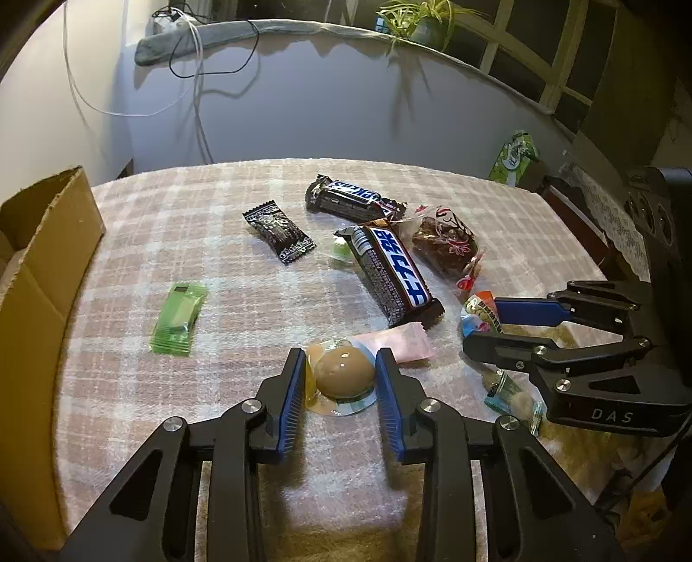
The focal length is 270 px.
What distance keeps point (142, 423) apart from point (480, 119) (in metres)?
0.95

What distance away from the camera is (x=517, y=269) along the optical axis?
0.699 ft

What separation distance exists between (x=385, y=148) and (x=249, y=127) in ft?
1.21

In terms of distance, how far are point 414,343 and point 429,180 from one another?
224mm

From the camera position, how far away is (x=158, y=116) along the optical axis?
16.64 inches

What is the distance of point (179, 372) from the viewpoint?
110mm

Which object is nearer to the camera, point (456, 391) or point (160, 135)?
point (456, 391)

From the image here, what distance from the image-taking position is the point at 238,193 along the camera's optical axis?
206 mm

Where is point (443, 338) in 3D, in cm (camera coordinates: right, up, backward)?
(6.3, -3.1, -15.2)

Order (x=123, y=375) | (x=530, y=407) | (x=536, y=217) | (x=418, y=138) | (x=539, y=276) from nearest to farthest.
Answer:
(x=123, y=375)
(x=530, y=407)
(x=539, y=276)
(x=536, y=217)
(x=418, y=138)

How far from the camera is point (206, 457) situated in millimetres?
63

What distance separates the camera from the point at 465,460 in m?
0.05

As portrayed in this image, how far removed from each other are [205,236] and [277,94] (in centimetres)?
52.1

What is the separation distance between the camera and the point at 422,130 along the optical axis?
2.088 feet

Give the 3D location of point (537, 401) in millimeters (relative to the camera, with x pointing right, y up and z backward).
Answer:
(130, -76, -128)

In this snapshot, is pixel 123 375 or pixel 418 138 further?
pixel 418 138

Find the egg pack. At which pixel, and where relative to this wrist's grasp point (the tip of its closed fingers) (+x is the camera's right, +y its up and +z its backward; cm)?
[344, 374], offset (0.2, -0.4, 1.8)

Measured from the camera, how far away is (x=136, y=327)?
118 mm
